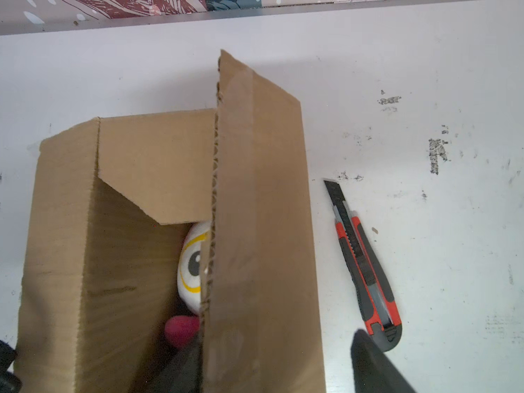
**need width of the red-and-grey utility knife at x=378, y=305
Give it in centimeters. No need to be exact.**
3 cm

